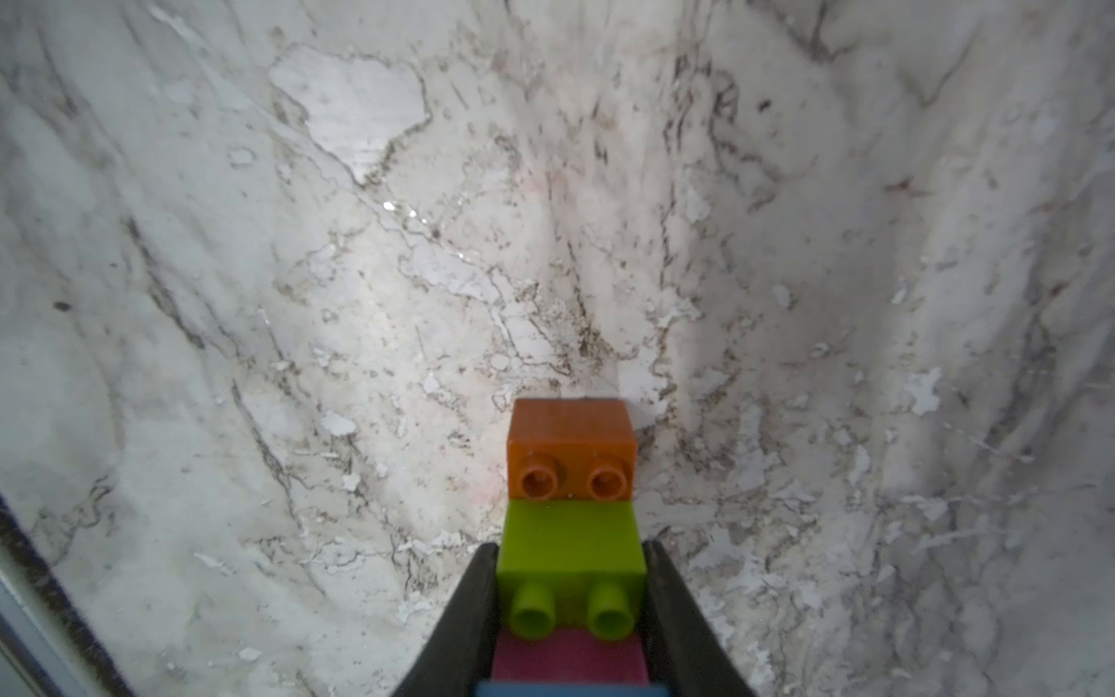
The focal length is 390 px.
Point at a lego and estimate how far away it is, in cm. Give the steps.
Location: (571, 439)
Edges: (507, 450), (636, 450)
Size in the image = 636 - 507 = 129 px
Physical size: about 3.1 cm
Depth = focal length * physical size / size in the image = 390 * 3.1 / 129 = 9.4 cm
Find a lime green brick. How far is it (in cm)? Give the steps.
Location: (571, 570)
Edges: (496, 569), (646, 571)
Size in the image = sqrt((646 - 496)^2 + (571 - 569)^2) = 150 px
Physical size: about 3.1 cm
Depth = focal length * physical size / size in the image = 390 * 3.1 / 150 = 8.1 cm
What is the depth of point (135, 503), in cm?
11.6
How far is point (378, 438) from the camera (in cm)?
11.2
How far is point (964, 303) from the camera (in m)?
0.108
